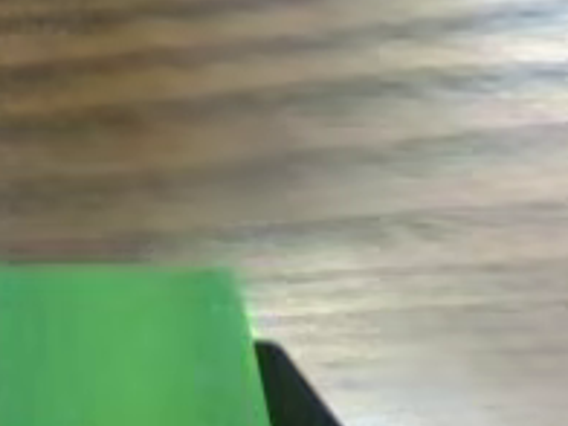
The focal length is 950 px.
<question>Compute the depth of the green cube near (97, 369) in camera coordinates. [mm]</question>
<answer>Looking through the camera, the green cube near (97, 369) is about 81 millimetres away.</answer>
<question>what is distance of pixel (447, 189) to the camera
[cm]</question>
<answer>From the viewpoint of this photo, pixel (447, 189) is 12.7 centimetres away.</answer>
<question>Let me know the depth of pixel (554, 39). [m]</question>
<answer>Pixel (554, 39) appears at a camera distance of 0.119 metres.</answer>
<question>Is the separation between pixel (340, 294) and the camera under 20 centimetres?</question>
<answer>yep</answer>
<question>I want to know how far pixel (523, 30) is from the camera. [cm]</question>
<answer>Seen from the camera, pixel (523, 30) lies at a depth of 11.8 centimetres.</answer>
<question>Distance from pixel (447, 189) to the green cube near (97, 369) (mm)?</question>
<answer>distance from the green cube near (97, 369) to pixel (447, 189) is roughly 60 millimetres</answer>
